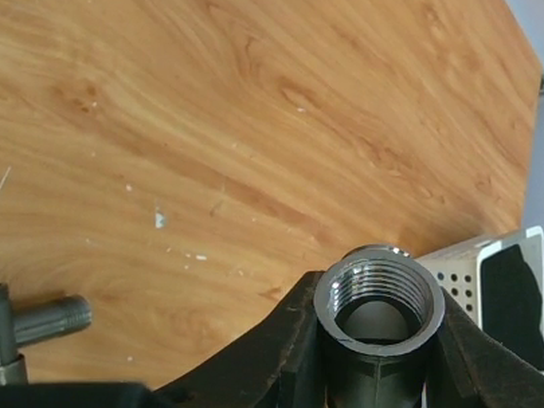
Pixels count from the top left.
Input: which is deeper the spot at 477,391 or the spot at 500,211
Output: the spot at 500,211
Input: Under 0.3 m from the camera, the spot at 489,141?
Output: no
Input: Depth of the spot at 177,255 from the viewer (m)?
Output: 0.391 m
